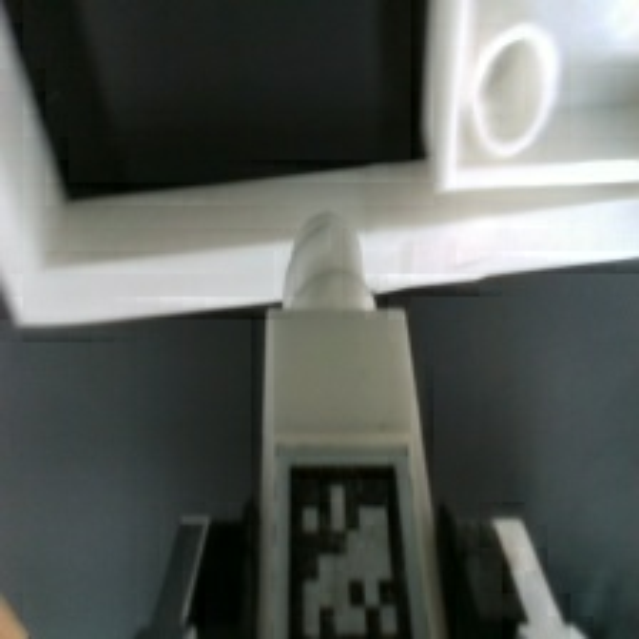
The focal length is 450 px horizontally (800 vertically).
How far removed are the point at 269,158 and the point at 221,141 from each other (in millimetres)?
23

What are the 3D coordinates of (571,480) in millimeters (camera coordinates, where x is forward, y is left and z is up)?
(320, -175, -66)

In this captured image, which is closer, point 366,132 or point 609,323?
point 366,132

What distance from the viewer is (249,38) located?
192 millimetres

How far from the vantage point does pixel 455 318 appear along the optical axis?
257 mm

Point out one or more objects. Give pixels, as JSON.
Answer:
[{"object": "held leg", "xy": [349, 429]}]

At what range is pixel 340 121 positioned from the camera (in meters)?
0.21

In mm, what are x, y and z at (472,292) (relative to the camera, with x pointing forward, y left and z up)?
(250, -82, 7)

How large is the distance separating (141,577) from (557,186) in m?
0.30

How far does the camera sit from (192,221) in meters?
0.21

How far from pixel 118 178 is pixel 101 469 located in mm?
127

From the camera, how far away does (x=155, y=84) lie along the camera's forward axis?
0.647 ft

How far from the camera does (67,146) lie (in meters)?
0.20

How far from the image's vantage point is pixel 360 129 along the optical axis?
21.0 cm

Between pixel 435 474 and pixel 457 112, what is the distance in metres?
0.17

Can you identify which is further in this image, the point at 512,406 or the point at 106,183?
the point at 512,406

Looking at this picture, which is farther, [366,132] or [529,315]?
[529,315]

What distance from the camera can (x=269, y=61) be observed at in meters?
0.20
